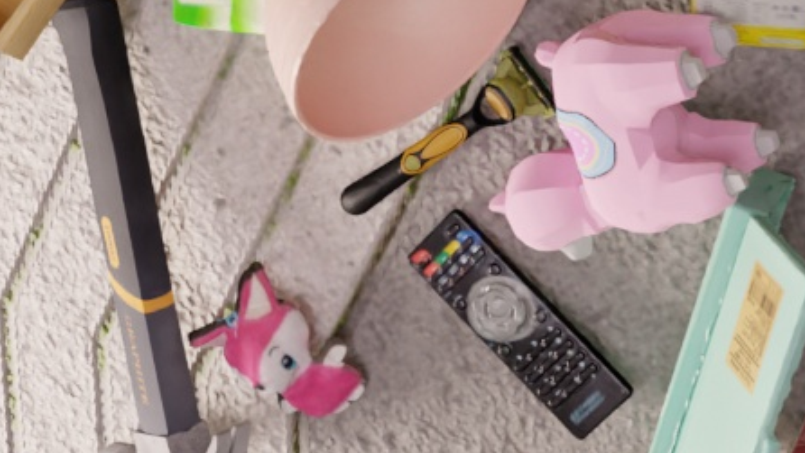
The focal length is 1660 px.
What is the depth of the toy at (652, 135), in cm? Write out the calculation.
Endpoints: (518, 163), (766, 163)
Physical span ≈ 12.7 cm
Span in pixels = 766 - 518 = 248 px
Depth = focal length * physical span / span in pixels = 1660 * 12.7 / 248 = 85.0 cm
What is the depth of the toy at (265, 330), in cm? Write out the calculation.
Endpoints: (240, 274), (364, 392)
Physical span ≈ 10.0 cm
Span in pixels = sqrt((364 - 240)^2 + (392 - 274)^2) = 171 px
Depth = focal length * physical span / span in pixels = 1660 * 10.0 / 171 = 97.1 cm
